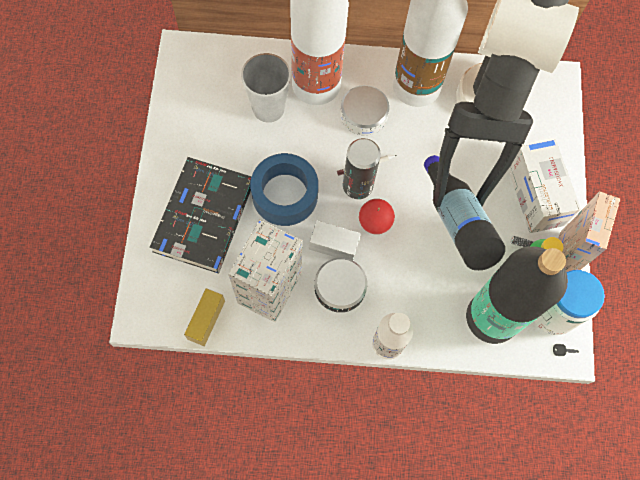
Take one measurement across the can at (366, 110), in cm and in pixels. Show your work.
Actual span ~ 8.4 cm
Edge pixels: (340, 110), (388, 110)
Span in pixels = 388 - 340 = 48 px
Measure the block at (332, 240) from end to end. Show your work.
Actual span ~ 7.5 cm
Edge pixels: (312, 234), (356, 247)
Span in pixels = sqrt((356 - 312)**2 + (247 - 234)**2) = 46 px
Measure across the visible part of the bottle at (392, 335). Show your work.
Actual span ~ 4.9 cm
Edge pixels: (377, 328), (407, 343)
Span in pixels = sqrt((407 - 377)**2 + (343 - 328)**2) = 34 px
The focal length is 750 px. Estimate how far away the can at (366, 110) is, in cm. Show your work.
Depth = focal length * actual span / span in pixels = 750 * 8.4 / 48 = 131.2 cm
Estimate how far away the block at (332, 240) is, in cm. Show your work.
Depth = focal length * actual span / span in pixels = 750 * 7.5 / 46 = 122.3 cm
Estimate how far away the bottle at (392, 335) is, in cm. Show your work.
Depth = focal length * actual span / span in pixels = 750 * 4.9 / 34 = 108.1 cm
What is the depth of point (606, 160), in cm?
215.6
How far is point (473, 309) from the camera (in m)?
1.168
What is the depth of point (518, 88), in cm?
97.4
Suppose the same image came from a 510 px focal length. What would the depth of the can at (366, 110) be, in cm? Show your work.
Depth = focal length * actual span / span in pixels = 510 * 8.4 / 48 = 89.2 cm
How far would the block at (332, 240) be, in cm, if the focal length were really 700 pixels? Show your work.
Depth = focal length * actual span / span in pixels = 700 * 7.5 / 46 = 114.1 cm
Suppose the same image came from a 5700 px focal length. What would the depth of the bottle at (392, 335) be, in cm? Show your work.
Depth = focal length * actual span / span in pixels = 5700 * 4.9 / 34 = 821.5 cm
